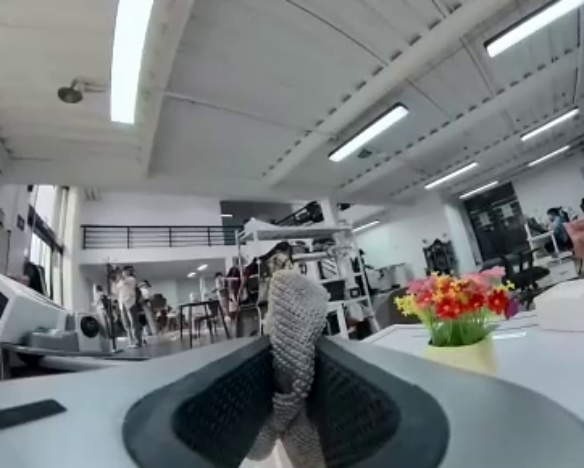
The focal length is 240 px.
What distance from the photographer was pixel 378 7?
145.6cm

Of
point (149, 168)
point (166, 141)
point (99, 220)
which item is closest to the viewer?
point (166, 141)

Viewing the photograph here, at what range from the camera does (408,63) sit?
6.275ft

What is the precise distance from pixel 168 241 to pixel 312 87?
13.906 ft

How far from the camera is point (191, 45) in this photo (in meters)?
1.579

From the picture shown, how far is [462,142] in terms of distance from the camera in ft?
13.134

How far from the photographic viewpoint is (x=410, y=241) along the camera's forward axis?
16.317 ft

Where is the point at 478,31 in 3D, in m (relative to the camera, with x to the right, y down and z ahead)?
(1.924, -2.042, 1.635)

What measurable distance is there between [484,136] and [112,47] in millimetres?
5753

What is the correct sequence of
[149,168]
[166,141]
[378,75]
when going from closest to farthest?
[378,75], [166,141], [149,168]

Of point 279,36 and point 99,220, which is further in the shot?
point 99,220

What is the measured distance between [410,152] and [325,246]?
2.292 metres

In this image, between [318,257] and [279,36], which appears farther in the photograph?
[318,257]

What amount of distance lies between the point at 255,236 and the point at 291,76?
200.0 centimetres

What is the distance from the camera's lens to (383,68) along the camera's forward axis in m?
2.128

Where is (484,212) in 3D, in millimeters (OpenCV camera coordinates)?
(4605, -459, 4908)

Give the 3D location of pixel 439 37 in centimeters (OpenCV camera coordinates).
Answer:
(135.7, -176.9, 161.6)

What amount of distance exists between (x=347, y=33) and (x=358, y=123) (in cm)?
150.0

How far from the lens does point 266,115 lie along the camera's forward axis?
2.656 metres

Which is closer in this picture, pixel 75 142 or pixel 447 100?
pixel 75 142

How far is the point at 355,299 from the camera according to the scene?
3.970 metres

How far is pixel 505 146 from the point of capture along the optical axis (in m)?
4.037

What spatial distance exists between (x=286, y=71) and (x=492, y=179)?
17.599 feet
